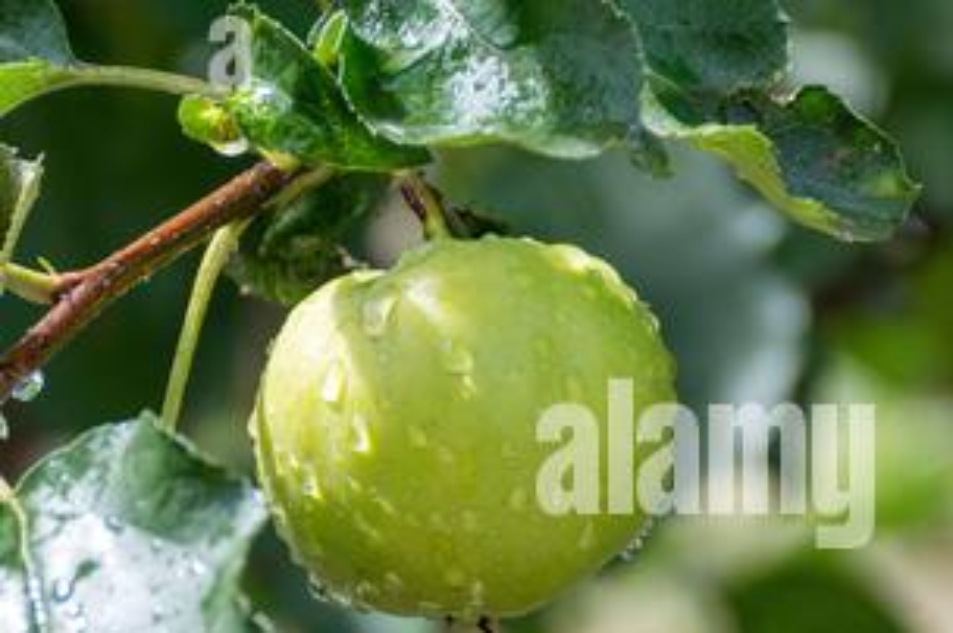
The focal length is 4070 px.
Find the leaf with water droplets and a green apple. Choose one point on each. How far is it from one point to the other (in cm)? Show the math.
Leaf with water droplets: pixel (800, 158), depth ≈ 54.9 cm
Green apple: pixel (449, 424), depth ≈ 53.5 cm
Difference in the image plane ≈ 5.9 cm
Depth difference = 54.9 - 53.5 = 1.4 cm
Total distance = sqrt(difference in the image plane^2 + depth difference^2) = sqrt(5.9^2 + 1.4^2) = 6.1 cm
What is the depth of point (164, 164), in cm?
84.2
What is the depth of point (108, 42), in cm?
86.2
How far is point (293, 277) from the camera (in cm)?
57.5
